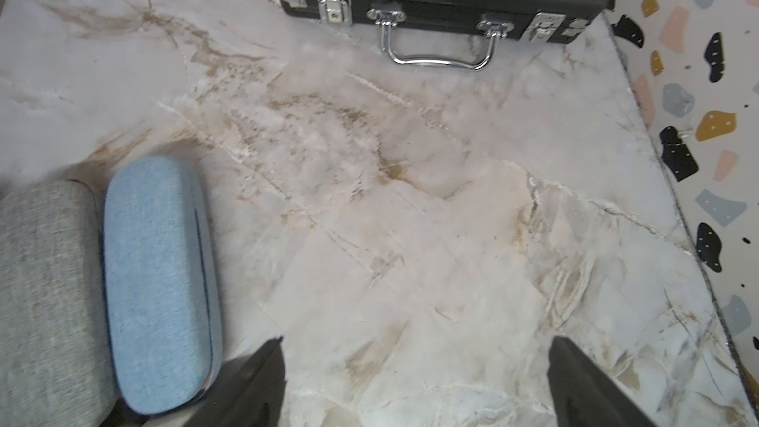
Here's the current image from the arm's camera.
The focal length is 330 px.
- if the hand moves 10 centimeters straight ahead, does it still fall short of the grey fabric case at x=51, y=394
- no
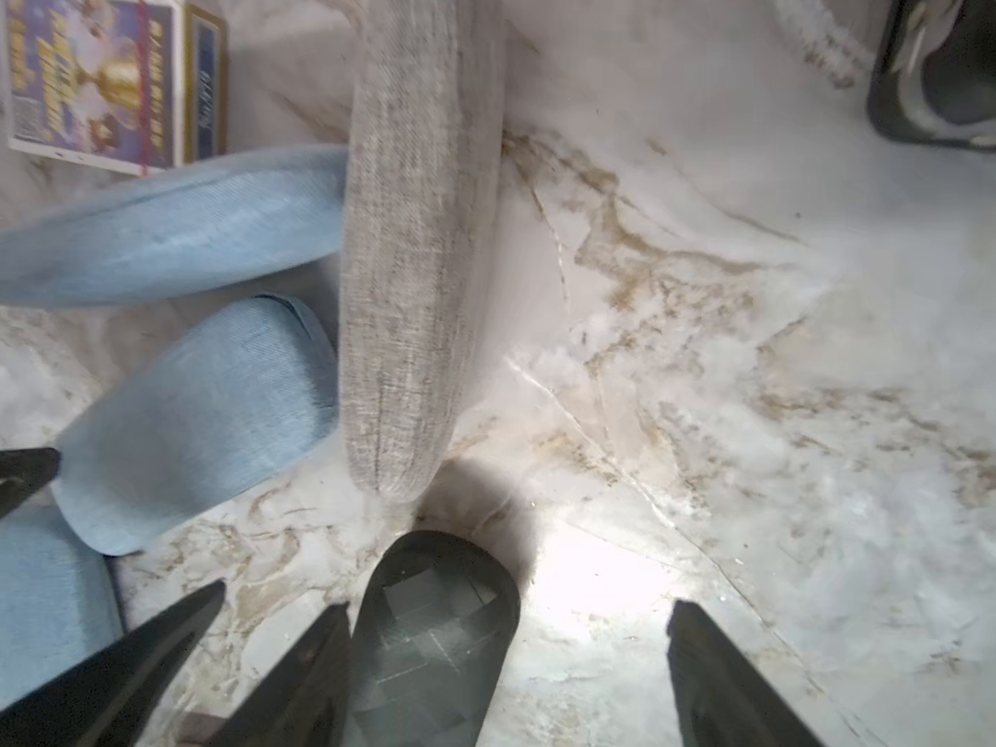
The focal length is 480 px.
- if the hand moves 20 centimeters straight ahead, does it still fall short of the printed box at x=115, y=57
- no
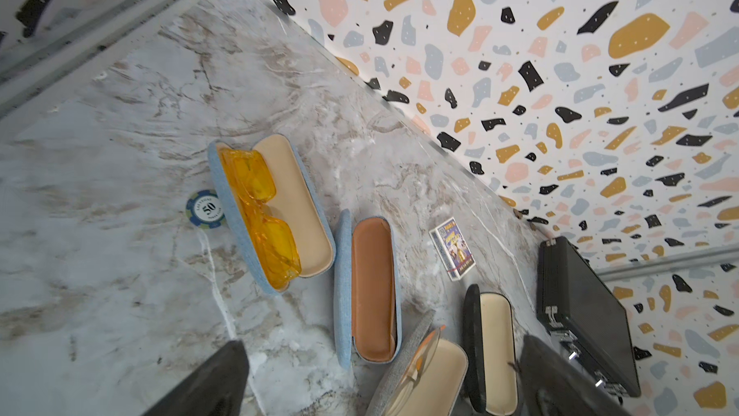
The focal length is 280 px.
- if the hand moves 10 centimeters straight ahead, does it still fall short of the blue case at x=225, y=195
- yes
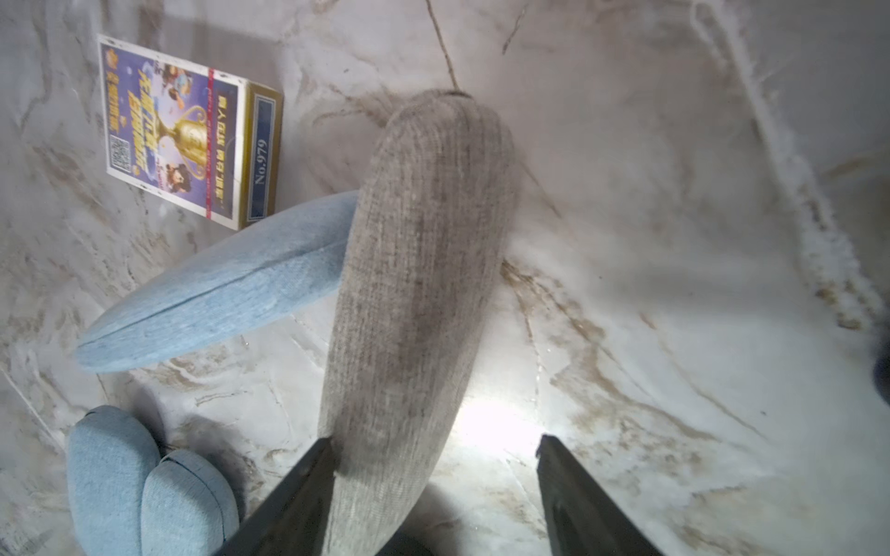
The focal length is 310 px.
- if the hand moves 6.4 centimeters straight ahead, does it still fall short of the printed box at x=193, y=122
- yes
